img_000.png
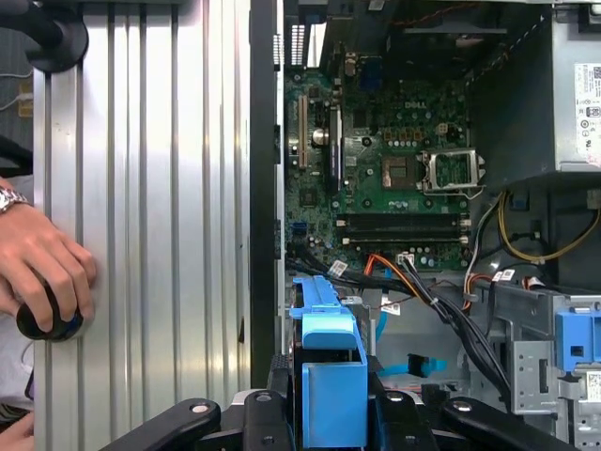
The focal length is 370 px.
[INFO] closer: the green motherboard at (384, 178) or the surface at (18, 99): green motherboard at (384, 178)
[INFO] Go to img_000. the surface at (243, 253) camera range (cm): 46.8
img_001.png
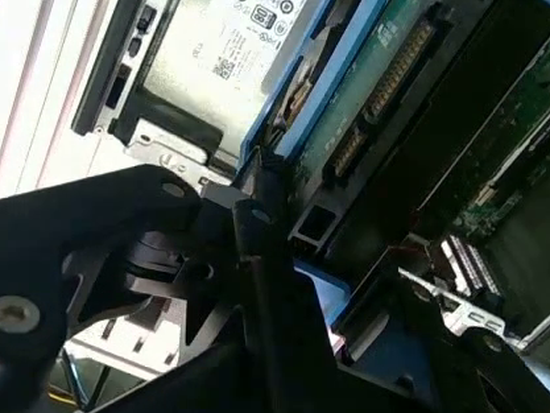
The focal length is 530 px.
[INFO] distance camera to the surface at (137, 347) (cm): 61.5
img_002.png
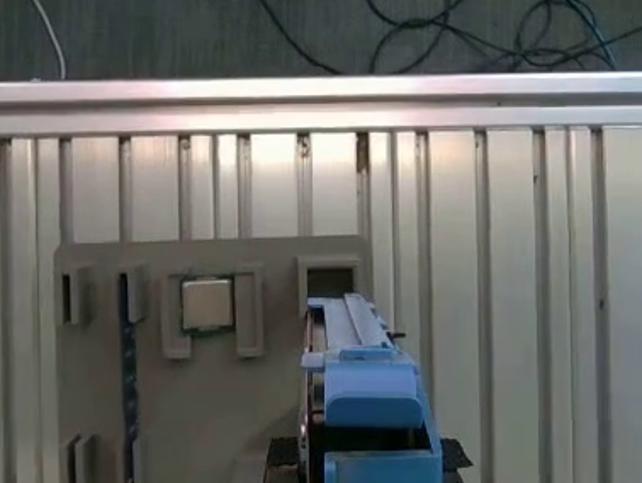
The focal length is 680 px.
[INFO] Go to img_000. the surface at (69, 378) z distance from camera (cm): 45.4
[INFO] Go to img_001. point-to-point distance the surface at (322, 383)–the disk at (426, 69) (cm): 7.1
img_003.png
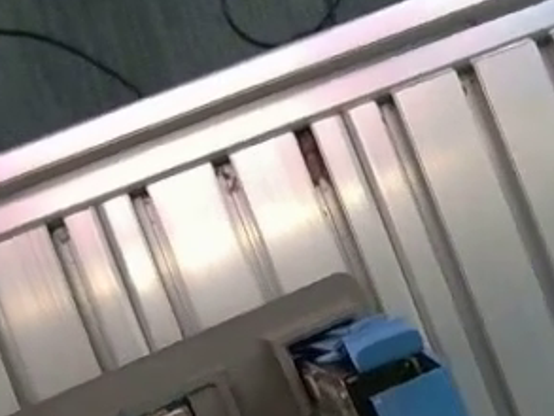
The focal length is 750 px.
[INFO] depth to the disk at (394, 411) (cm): 17.5
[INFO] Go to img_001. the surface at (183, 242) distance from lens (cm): 10.8
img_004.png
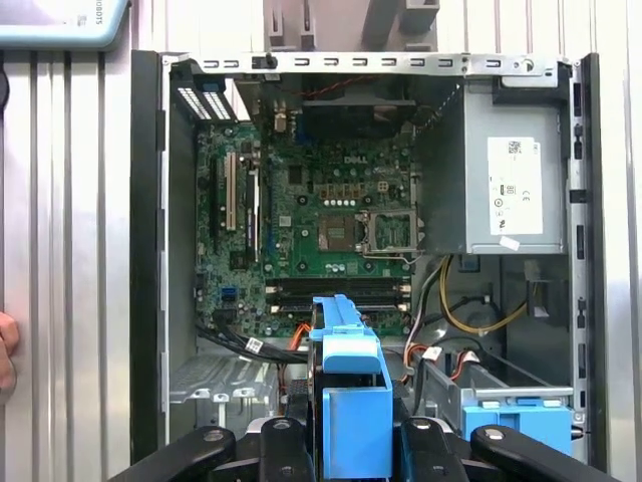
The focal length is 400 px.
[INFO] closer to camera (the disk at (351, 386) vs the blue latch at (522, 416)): disk
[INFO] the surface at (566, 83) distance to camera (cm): 30.7
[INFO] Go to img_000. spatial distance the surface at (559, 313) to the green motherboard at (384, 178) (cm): 22.5
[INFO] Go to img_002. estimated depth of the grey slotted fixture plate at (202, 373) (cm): 44.5
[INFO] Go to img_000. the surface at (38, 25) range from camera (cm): 42.8
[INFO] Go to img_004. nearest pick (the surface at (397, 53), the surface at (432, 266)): surface at (397, 53)
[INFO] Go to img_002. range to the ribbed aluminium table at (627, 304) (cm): 46.1
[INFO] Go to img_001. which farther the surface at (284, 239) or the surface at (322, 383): surface at (284, 239)
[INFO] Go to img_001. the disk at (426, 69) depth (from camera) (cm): 11.2
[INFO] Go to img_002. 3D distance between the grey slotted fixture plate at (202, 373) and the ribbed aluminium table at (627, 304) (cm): 29.0
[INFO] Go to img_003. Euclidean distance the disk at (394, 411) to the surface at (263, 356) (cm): 15.3
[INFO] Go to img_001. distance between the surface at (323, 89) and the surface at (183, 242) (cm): 6.6
